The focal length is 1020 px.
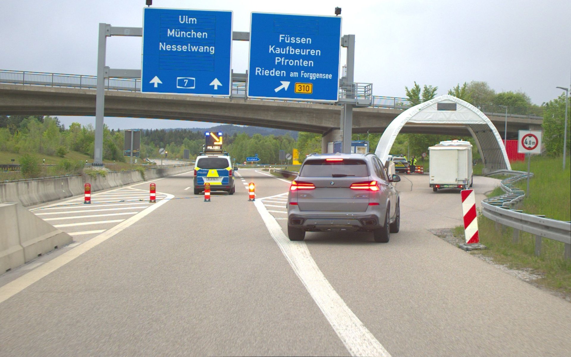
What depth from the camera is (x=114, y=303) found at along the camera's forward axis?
437 inches

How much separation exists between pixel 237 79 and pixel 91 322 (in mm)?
50581

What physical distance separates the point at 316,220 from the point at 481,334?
31.7 ft

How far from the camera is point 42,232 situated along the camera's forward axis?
53.3 feet

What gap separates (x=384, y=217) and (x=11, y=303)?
356 inches

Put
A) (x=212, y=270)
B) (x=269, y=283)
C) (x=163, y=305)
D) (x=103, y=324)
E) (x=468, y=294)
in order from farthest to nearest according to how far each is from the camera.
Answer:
(x=212, y=270), (x=269, y=283), (x=468, y=294), (x=163, y=305), (x=103, y=324)

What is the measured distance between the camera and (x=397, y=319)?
1021 cm

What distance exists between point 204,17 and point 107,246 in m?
42.6

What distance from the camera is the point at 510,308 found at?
36.3 feet

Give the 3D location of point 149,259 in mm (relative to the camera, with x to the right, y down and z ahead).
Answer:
(-2126, 1338, 16173)

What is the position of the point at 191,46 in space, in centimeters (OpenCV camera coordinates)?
(-537, -746, 5978)

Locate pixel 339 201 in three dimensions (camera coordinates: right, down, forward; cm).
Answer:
(103, 49, 1882)

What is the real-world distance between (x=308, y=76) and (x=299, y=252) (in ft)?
140

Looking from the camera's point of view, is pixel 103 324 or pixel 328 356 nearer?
pixel 328 356

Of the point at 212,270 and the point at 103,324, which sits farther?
the point at 212,270

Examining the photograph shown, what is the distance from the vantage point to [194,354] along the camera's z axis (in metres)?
8.21

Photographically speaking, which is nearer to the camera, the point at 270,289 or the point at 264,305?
the point at 264,305

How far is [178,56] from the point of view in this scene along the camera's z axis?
196ft

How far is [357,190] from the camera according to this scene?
61.7 feet

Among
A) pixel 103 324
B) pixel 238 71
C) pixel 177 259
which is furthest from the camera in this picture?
pixel 238 71

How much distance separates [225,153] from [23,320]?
4042 cm

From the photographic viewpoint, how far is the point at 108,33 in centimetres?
6086

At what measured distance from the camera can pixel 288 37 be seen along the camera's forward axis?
5999cm
